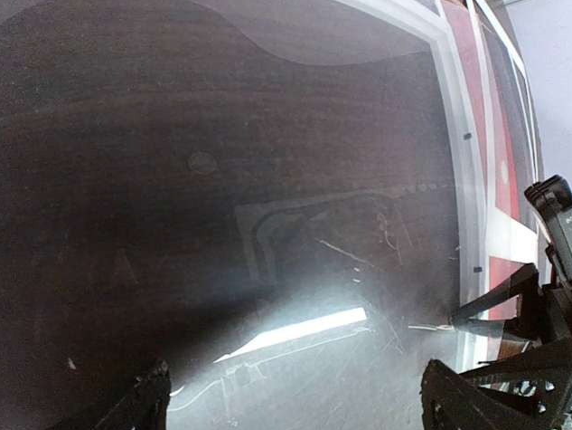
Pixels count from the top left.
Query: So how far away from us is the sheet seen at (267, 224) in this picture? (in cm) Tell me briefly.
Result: It's 12.1cm away.
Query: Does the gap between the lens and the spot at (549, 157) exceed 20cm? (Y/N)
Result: Y.
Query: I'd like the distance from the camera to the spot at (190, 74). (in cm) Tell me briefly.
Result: 10.3cm or so.
